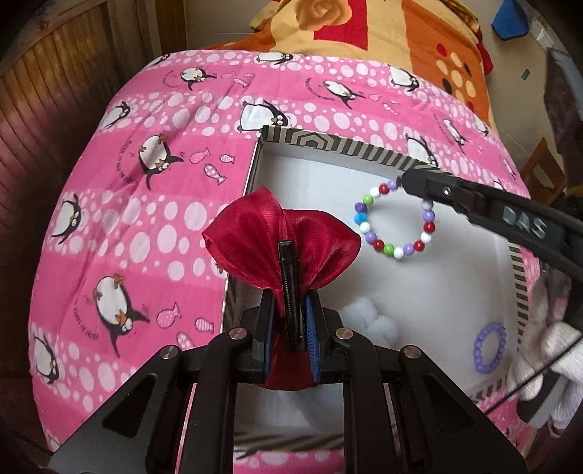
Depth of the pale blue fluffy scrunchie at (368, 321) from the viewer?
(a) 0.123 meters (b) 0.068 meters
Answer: (a)
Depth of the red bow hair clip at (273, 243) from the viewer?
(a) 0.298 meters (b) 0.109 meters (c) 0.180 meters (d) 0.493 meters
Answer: (b)
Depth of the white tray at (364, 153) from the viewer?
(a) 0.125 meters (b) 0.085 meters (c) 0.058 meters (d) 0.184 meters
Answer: (d)
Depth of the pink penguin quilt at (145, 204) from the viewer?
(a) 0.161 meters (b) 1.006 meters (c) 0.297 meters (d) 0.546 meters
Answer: (a)
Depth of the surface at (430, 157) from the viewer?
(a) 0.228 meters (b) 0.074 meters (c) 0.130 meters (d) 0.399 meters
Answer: (a)
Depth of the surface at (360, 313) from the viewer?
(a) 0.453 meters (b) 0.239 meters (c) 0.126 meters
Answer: (c)
